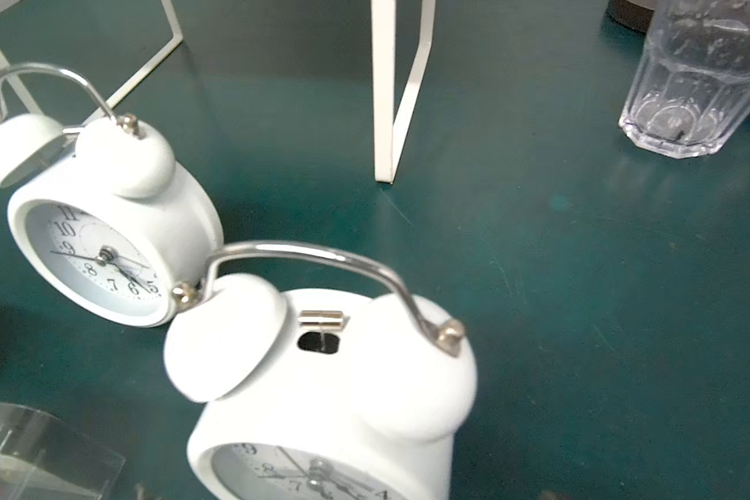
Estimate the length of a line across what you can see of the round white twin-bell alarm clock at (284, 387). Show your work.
Actual size ≈ 8.0 cm
Edges: (164, 360), (458, 427)
Size in pixels = √((458 - 164)² + (427 - 360)²) = 302 px
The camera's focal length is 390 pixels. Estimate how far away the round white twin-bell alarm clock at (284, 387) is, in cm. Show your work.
Depth = focal length × actual size / size in pixels = 390 × 8.0 / 302 = 10.3 cm
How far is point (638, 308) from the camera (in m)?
0.210
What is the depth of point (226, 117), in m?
0.356
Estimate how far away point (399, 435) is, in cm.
9.6
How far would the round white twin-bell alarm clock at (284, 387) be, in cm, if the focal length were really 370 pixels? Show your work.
Depth = focal length × actual size / size in pixels = 370 × 8.0 / 302 = 9.8 cm
